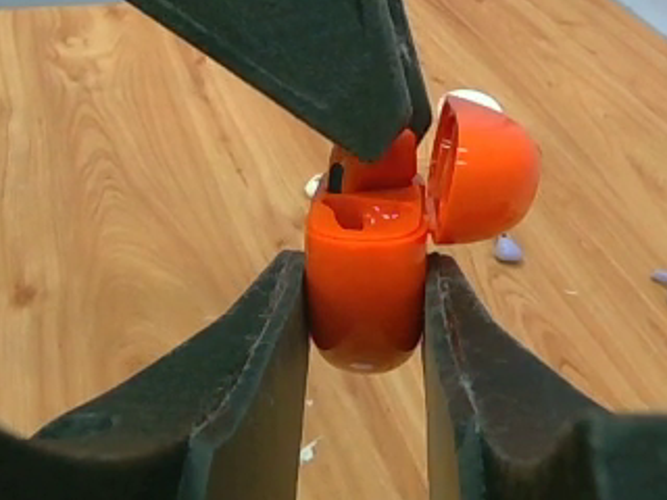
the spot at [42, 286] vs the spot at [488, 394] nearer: The spot at [488, 394]
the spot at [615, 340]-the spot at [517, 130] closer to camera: The spot at [517, 130]
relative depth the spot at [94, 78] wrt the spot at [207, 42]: 47.2 cm
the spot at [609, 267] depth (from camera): 49.5 cm
